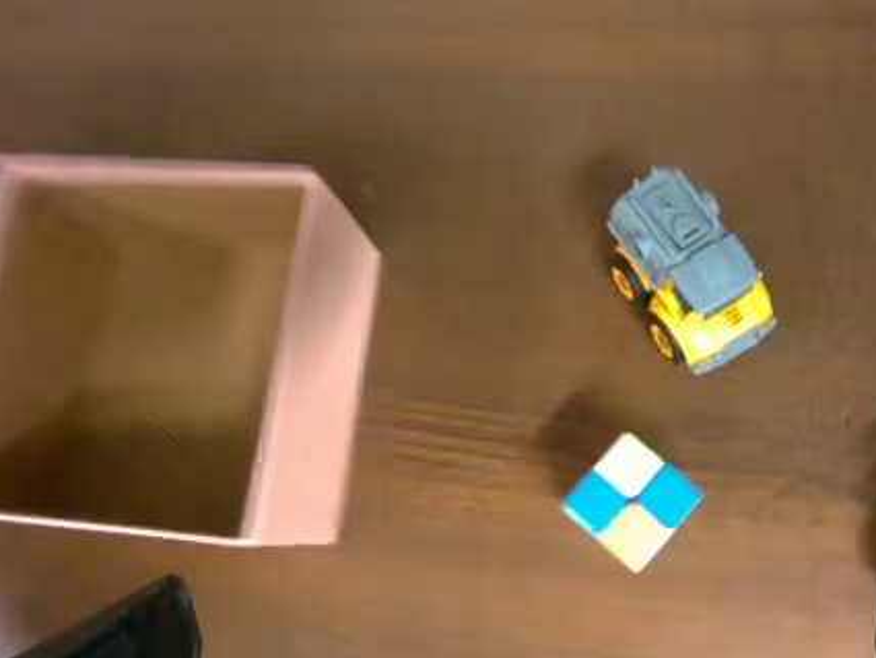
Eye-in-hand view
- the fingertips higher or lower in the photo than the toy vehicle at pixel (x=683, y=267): lower
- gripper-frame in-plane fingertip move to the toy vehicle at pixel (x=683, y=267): right by 8.2cm, down by 2.4cm
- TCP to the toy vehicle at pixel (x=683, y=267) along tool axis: 26.4cm
